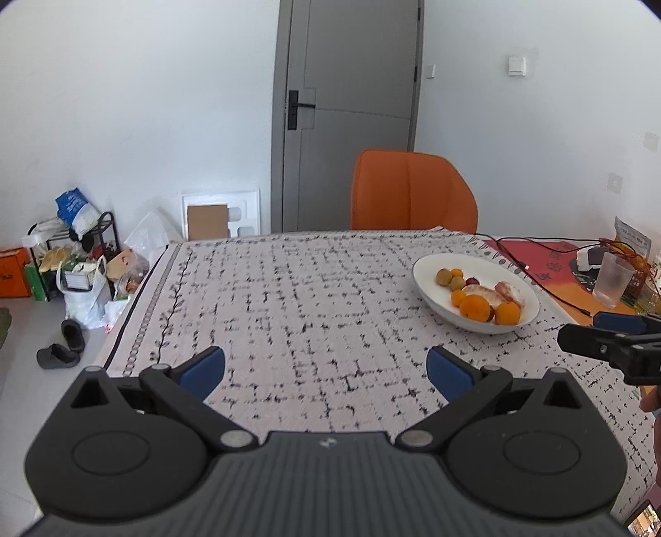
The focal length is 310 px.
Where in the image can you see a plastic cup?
[613, 279]

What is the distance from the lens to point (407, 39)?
144.6 cm

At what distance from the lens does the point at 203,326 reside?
350mm

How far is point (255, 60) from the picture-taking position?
1.356 meters

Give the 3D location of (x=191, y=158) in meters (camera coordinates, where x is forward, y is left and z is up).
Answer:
(1.539, 0.780, 0.667)

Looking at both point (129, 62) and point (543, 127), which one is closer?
point (543, 127)

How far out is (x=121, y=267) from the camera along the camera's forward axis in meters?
1.445

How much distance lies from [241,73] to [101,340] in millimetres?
1617

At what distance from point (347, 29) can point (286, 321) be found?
178.5cm

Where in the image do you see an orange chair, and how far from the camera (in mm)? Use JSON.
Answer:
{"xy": [413, 193], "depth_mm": 959}

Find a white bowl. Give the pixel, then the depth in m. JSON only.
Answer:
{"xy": [429, 272], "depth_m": 0.469}

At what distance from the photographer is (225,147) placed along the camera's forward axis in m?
1.562

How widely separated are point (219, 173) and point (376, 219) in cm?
115.2

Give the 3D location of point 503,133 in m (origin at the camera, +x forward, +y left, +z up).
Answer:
(1.055, -0.751, 0.608)

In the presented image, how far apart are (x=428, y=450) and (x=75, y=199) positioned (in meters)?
2.018

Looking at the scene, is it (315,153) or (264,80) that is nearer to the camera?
(264,80)

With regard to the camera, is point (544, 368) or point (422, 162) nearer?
point (544, 368)

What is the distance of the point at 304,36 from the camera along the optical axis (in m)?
1.335

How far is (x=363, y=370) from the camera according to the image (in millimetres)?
313

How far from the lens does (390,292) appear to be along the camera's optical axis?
1.467ft
